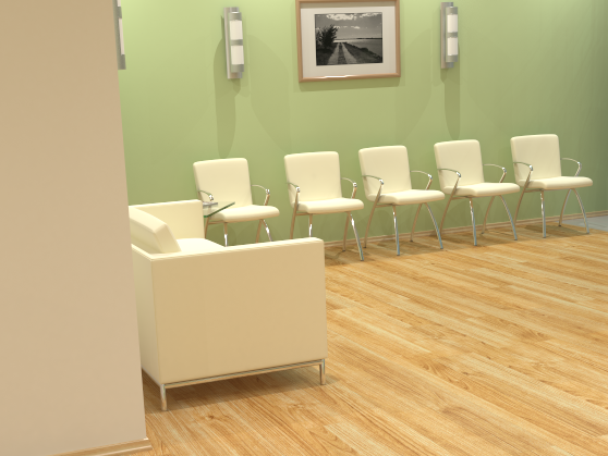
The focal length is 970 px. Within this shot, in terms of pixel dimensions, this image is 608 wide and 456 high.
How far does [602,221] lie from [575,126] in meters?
0.97

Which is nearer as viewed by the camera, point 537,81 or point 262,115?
point 262,115

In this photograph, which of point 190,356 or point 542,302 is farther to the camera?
point 542,302

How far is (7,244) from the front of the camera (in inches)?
146

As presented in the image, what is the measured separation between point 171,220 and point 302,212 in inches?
78.8

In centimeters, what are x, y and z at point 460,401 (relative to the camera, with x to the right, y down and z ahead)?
(73, 81, 453)

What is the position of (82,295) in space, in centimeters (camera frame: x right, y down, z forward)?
(-90, 27, 385)

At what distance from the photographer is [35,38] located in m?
3.67

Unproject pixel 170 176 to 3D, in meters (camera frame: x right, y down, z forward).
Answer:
(-1.13, -0.43, 8.17)

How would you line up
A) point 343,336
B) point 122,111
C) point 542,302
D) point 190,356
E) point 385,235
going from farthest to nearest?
point 385,235 > point 122,111 > point 542,302 > point 343,336 > point 190,356

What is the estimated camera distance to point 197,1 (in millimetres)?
8086

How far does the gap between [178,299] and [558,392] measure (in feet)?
6.08

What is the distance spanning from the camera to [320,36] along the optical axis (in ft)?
28.1

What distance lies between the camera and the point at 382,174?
28.6 feet

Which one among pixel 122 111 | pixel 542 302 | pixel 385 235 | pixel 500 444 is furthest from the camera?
pixel 385 235

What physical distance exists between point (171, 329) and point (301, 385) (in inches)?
30.7

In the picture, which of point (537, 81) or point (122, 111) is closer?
point (122, 111)

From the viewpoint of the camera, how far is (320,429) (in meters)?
4.22

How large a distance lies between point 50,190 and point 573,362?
9.38ft

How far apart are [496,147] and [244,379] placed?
5.17 m

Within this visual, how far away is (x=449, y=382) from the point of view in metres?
4.81

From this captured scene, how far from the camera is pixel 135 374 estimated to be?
157 inches

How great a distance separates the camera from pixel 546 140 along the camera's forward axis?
30.7ft
